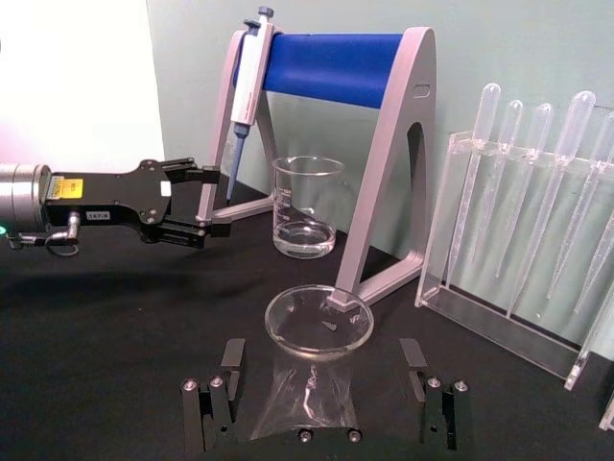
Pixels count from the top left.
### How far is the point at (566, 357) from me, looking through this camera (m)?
0.346 m

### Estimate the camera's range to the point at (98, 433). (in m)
0.257 m

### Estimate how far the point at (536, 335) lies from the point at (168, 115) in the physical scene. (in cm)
92.5 cm

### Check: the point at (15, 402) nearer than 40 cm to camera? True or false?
true

